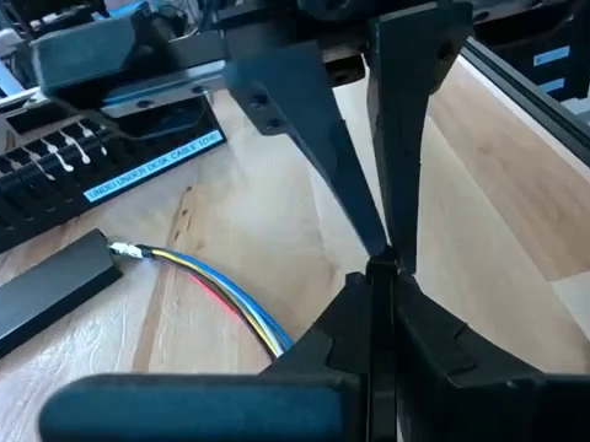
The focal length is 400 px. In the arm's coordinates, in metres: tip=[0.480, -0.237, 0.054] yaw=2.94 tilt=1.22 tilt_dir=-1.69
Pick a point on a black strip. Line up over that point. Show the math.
Black strip: pixel (38, 296)
Spot straight below the gripper: (403, 391)
Error right in the image ~ -0.197 m
Error up in the image ~ 0.072 m
Image right, in the arm's axes = (cos(yaw), sin(yaw)) = (cos(2.94), sin(2.94)) = (-0.980, 0.200)
Image up, in the arm's axes = (-sin(yaw), cos(yaw)) = (-0.200, -0.980)
Move = error right * image right + error up * image up = -0.197 * (-0.980, 0.200) + 0.072 * (-0.200, -0.980) = (0.179, -0.110) m
Goal = tip + move = (0.480, -0.237) + (0.179, -0.110) = (0.659, -0.347) m
Length of the move = sqrt(0.179**2 + (-0.110)**2) = 0.210 m
Lined up to begin with (within 0.02 m)? 0.210 >= 0.02, so no
